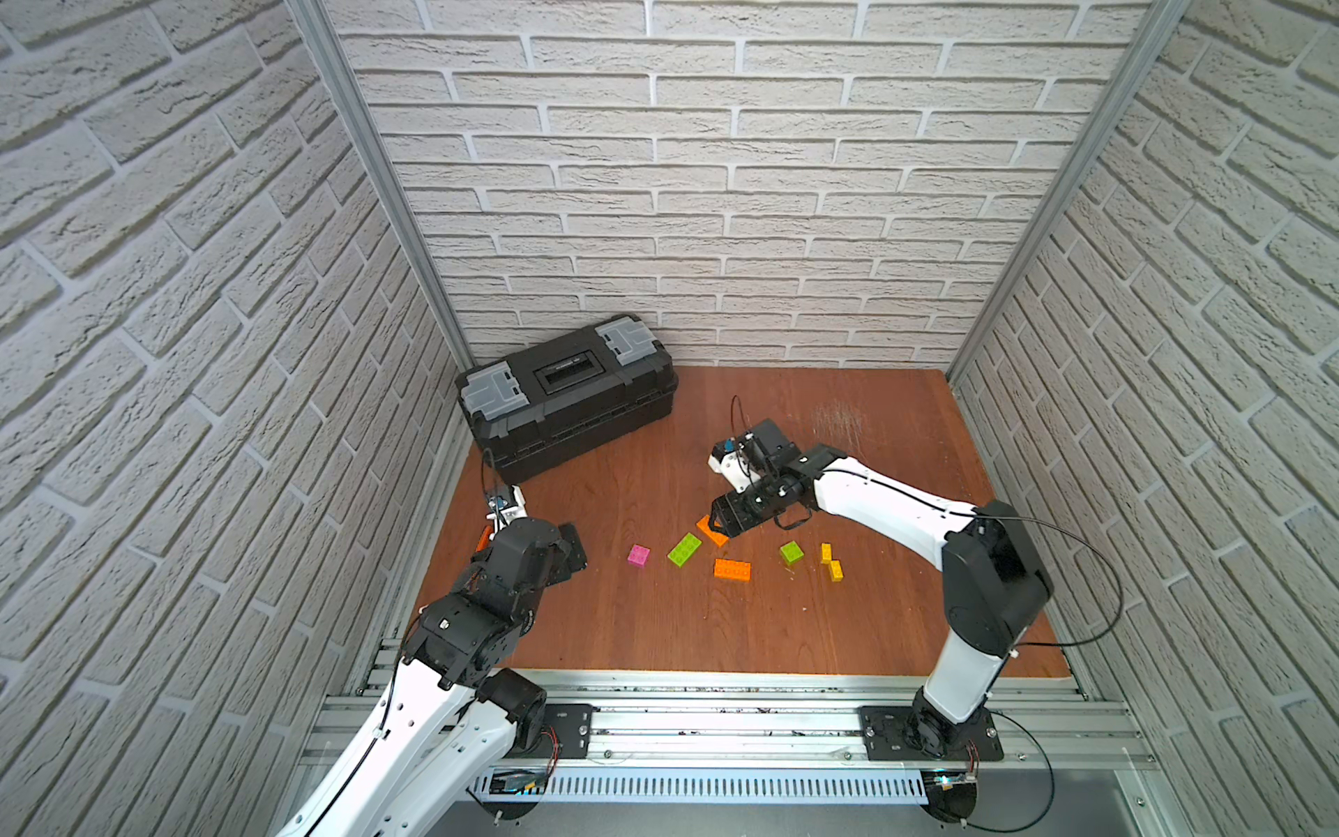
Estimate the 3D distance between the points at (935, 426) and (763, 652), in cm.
64.9
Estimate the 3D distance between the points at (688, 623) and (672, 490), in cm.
26.4
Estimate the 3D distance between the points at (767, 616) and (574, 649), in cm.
32.9
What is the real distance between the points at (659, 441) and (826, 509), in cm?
53.0
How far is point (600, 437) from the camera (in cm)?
99.5
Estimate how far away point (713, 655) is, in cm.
83.4
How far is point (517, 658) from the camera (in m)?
0.828
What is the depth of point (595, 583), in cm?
90.7
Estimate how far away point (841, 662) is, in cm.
82.4
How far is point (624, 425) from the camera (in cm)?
101.1
